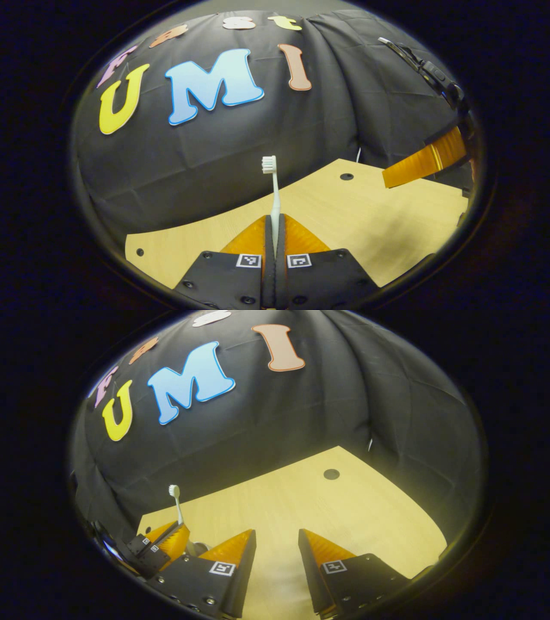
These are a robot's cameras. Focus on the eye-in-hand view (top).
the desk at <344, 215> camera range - 13.8 inches
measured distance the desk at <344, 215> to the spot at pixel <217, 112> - 24.7 inches
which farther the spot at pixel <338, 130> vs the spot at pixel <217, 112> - the spot at pixel <338, 130>
